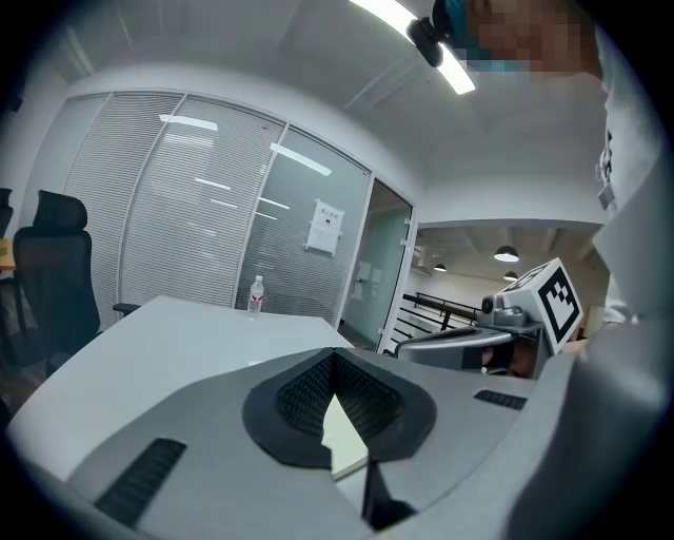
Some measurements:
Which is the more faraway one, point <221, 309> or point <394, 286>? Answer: point <394, 286>
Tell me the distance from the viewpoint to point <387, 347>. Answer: around 2.3 m
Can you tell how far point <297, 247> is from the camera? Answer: around 1.5 m
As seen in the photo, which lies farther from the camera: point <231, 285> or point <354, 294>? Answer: point <354, 294>
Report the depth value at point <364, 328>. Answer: around 2.6 m
